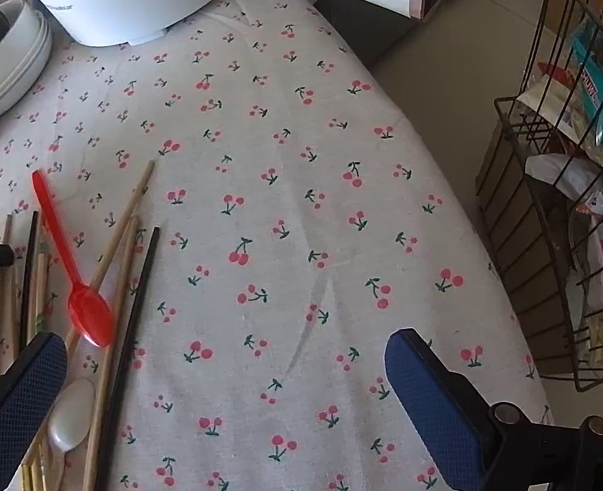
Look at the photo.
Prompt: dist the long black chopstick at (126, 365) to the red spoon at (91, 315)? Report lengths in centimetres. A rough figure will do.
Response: Approx. 4 centimetres

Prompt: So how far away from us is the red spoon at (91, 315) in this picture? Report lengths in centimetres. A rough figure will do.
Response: Approx. 21 centimetres

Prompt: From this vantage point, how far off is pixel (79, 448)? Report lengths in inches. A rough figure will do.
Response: Approx. 8 inches

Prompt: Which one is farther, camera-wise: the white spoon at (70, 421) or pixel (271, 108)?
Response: Pixel (271, 108)

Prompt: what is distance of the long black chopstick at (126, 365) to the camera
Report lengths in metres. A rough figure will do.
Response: Approx. 0.21 metres

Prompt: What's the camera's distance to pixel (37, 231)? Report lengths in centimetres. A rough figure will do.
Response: Approx. 26 centimetres

